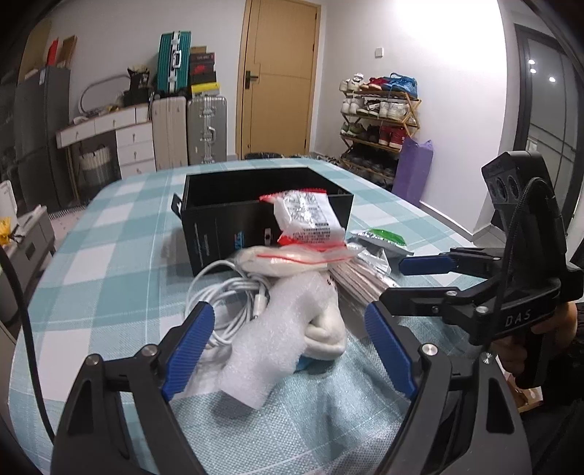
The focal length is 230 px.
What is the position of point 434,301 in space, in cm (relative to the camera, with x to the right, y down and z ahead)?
(8.5, 3.5, 10.9)

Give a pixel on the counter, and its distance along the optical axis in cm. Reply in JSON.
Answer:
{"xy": [110, 234], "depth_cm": 25.8}

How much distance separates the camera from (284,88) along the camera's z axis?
2103mm

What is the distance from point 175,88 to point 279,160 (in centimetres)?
151.8

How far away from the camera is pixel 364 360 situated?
148mm

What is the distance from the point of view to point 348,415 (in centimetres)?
11.1

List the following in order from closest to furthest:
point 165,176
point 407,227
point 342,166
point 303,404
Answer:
point 303,404 < point 407,227 < point 165,176 < point 342,166

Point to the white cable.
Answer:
(223, 292)

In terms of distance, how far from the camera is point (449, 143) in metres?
1.143

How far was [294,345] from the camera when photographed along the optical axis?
0.115 meters

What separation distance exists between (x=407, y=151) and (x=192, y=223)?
147.5cm

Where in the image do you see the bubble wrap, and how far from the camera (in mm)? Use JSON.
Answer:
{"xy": [270, 329], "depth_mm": 119}

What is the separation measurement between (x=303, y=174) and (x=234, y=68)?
230.5 centimetres

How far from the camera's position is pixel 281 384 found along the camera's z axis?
0.130 meters

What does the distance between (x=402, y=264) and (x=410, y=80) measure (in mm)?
1651

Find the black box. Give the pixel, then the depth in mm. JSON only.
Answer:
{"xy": [256, 205], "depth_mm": 197}

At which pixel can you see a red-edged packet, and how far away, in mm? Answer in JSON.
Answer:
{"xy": [307, 219], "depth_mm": 175}

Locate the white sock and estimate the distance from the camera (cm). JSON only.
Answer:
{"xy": [329, 333], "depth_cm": 13.5}

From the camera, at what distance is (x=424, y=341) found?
6.28 inches

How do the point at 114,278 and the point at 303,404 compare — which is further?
the point at 114,278

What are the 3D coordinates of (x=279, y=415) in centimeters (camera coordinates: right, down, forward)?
(-0.7, 10.8, 11.0)

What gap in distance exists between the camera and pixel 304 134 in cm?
255.7

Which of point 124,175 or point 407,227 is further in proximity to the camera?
point 124,175
